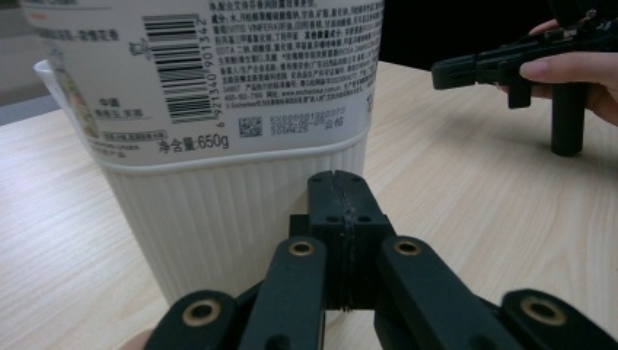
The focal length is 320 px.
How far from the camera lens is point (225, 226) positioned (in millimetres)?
129

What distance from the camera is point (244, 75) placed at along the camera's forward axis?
9.9 cm

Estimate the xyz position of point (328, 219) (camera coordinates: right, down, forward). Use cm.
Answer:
(0.5, 1.1, 8.2)

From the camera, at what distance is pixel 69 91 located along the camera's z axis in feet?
0.298

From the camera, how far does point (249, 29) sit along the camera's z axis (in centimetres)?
9.2

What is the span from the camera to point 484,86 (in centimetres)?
45.7

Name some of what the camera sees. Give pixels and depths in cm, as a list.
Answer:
- printed label (217, 72): 9.6 cm

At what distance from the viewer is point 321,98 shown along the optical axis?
111mm

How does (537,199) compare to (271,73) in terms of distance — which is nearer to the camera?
(271,73)

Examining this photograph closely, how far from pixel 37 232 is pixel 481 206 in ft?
1.104

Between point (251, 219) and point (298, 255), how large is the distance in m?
0.057

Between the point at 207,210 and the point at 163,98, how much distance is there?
4.6 centimetres

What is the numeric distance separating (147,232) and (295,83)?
0.265ft

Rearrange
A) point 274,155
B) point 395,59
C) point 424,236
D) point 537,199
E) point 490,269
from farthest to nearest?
point 395,59 > point 537,199 > point 424,236 > point 490,269 > point 274,155

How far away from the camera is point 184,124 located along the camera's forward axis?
102mm

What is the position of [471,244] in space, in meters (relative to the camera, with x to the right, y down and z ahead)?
(0.111, 0.047, 0.216)

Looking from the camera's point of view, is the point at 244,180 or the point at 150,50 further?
the point at 244,180

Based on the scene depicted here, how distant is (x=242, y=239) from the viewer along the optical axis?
123 mm
